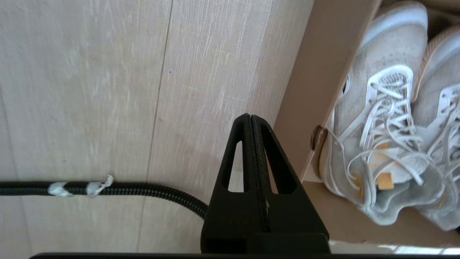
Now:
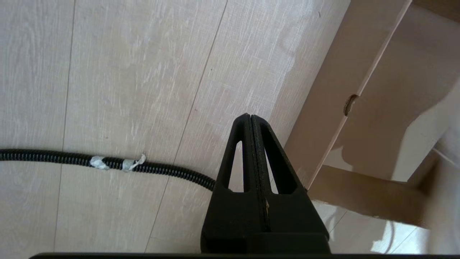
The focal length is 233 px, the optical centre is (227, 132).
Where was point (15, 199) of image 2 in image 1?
out of view
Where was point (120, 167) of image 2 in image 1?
[84, 193]
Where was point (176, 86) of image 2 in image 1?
[132, 95]
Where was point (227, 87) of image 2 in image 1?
[193, 90]
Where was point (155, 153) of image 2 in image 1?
[123, 172]
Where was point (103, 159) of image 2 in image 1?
[65, 186]
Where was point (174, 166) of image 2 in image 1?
[146, 185]
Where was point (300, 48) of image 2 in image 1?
[274, 34]
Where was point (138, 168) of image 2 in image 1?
[106, 191]
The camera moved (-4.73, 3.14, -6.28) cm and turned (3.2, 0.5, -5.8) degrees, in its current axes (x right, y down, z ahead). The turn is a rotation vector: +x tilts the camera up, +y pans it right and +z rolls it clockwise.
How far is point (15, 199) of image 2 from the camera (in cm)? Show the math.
Same point in image 1: out of view, so can't triangulate
Depth: about 50.2 cm
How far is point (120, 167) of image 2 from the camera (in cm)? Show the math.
Same point in image 1: (84, 193)
Lens distortion: small
Corrected for the turn = (84, 193) rotated by (-3.2, -0.5, 5.8) degrees = (73, 192)
Shift in x = 73 - 120 = -47 px
Pixels from centre = 73 - 227 = -154 px
Depth = (focal length * move right - pixels from centre * move ahead) / shift = (233 * (-4.73) - (-154) * (-6.28)) / (-47) = (-1102.09 - 967.12) / (-47) = -2069.21 / (-47) = 44.0 cm
